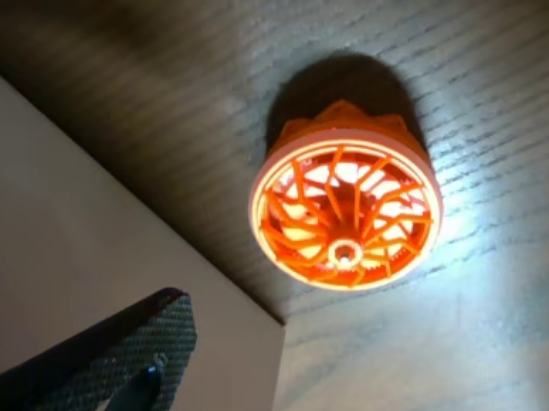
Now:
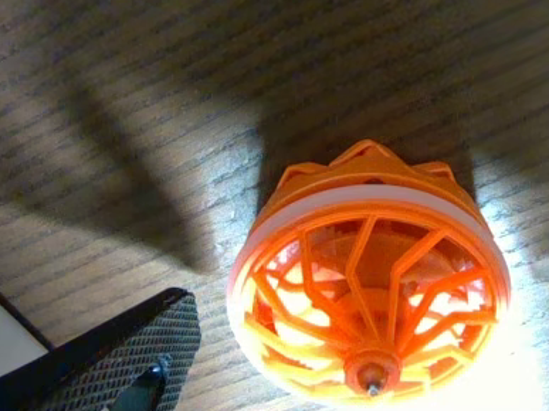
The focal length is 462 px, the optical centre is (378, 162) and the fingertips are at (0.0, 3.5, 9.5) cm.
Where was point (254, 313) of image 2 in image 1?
[267, 219]
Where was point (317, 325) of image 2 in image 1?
[309, 224]
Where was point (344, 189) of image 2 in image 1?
[322, 133]
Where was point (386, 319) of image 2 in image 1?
[353, 218]
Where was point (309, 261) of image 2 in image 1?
[302, 182]
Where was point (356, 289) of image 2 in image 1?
[333, 201]
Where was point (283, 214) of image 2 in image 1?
[282, 152]
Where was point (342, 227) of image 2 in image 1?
[322, 159]
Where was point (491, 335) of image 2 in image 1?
[431, 232]
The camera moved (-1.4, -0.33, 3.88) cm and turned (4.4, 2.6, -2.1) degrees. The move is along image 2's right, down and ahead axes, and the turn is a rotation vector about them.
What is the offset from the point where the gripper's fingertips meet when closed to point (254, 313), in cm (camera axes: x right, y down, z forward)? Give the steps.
Match in image 1: (267, 219)
Lens distortion: small
With the camera's turn undone = (267, 219) rotated by (-4.4, -2.6, 2.1) degrees = (240, 252)
Parallax in y = 252 - 313 = -61 px
Pixels from centre = 252 - 162 = 90 px
Depth = (focal length * move down - pixels from centre * move ahead) / parallax = (462 * (-0.33) - 90 * 3.88) / (-61) = (-152.46 - 349.2) / (-61) = -501.66 / (-61) = 8.2 cm
Right of the camera = (x - centre x) * depth / focal length = (254 - 378) * 8.2 / 462 = -2.2 cm
Down from the camera = (y - centre y) * depth / focal length = (313 - 162) * 8.2 / 462 = 2.7 cm
Offset = (right, down, depth) - fingertips = (-2.2, 2.7, 8.2) - (0.0, 3.5, 9.5) = (-2.2, -0.8, -1.3) cm
Would closing now pinch that exact spot? maybe
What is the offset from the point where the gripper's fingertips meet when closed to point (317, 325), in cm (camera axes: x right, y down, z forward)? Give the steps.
Match in image 1: (309, 224)
Lens distortion: small
With the camera's turn undone = (309, 224) rotated by (-4.4, -2.6, 2.1) degrees = (283, 258)
Parallax in y = 258 - 325 = -67 px
Pixels from centre = 258 - 162 = 96 px
Depth = (focal length * move down - pixels from centre * move ahead) / parallax = (462 * (-0.33) - 96 * 3.88) / (-67) = (-152.46 - 372.48) / (-67) = -524.94 / (-67) = 7.8 cm
Right of the camera = (x - centre x) * depth / focal length = (317 - 378) * 7.8 / 462 = -1.0 cm
Down from the camera = (y - centre y) * depth / focal length = (325 - 162) * 7.8 / 462 = 2.8 cm
Offset = (right, down, depth) - fingertips = (-1.0, 2.8, 7.8) - (0.0, 3.5, 9.5) = (-1.0, -0.7, -1.7) cm
Would closing now pinch that exact spot? maybe
